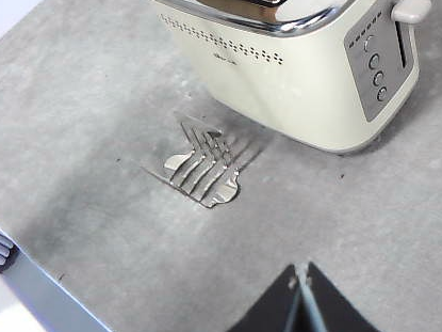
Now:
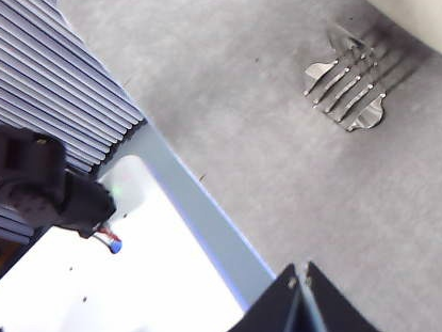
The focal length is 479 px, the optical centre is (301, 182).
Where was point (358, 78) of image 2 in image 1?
[214, 162]
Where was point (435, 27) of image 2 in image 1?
[268, 108]
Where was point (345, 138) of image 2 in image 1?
[206, 214]
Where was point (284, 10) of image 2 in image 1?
[143, 116]
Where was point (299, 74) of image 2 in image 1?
[160, 166]
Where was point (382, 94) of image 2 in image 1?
[236, 172]
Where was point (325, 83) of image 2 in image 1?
[184, 170]
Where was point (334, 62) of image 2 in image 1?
[192, 152]
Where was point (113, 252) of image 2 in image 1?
out of view
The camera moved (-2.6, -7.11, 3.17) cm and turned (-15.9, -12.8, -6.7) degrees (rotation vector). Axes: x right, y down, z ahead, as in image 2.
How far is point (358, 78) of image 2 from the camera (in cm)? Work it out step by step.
Same point in image 1: (214, 162)
Lens distortion: small
With the camera's turn undone = (214, 162) rotated by (15.9, 12.8, 6.7) degrees = (332, 21)
Disparity in y = 21 - 78 = -57 px
Pixels from centre = 21 - 182 = -161 px
Depth = (focal length · move down - pixels from centre · move ahead) / disparity = (479 · (-7.11) - (-161) · 3.17) / (-57) = (-3405.69 - (-510.37)) / (-57) = -2895.32 / (-57) = 50.8 cm
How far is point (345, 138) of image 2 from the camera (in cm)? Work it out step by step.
Same point in image 1: (206, 214)
Lens distortion: small
With the camera's turn undone = (206, 214) rotated by (15.9, 12.8, 6.7) degrees = (319, 75)
Disparity in y = 75 - 138 = -63 px
Pixels from centre = 75 - 182 = -107 px
Depth = (focal length · move down - pixels from centre · move ahead) / disparity = (479 · (-7.11) - (-107) · 3.17) / (-63) = (-3405.69 - (-339.19)) / (-63) = -3066.5 / (-63) = 48.7 cm
